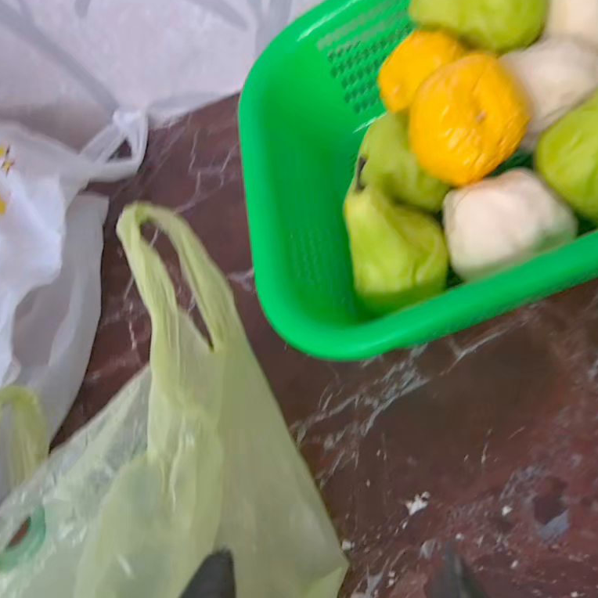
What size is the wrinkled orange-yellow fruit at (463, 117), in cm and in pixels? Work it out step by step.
Actual size ≈ 6.2 cm
Edges: (430, 76), (500, 163)
Apparent size = √((500 - 430)² + (163 - 76)²) = 112 px
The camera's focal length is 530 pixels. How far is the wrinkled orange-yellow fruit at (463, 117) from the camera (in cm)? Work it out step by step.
Distance = focal length × actual size / apparent size = 530 × 6.2 / 112 = 29.3 cm
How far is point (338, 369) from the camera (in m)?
0.380
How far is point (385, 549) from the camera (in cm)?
31.6
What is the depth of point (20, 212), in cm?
44.1
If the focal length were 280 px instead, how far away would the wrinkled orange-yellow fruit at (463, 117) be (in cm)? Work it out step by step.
Distance = focal length × actual size / apparent size = 280 × 6.2 / 112 = 15.5 cm
